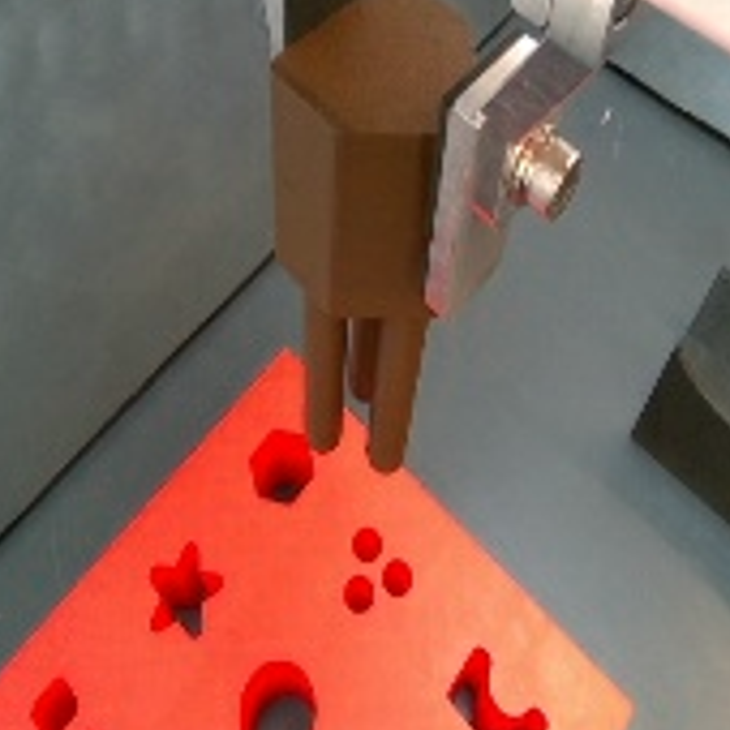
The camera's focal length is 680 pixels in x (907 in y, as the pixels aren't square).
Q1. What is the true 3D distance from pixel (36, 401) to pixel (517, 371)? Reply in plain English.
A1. The vector from pixel (36, 401) to pixel (517, 371) has a length of 30.5 centimeters.

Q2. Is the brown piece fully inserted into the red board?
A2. No, it's held above it.

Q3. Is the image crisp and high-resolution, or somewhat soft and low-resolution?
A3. Somewhat soft and low-resolution.

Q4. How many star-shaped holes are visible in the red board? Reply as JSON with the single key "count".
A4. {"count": 1}

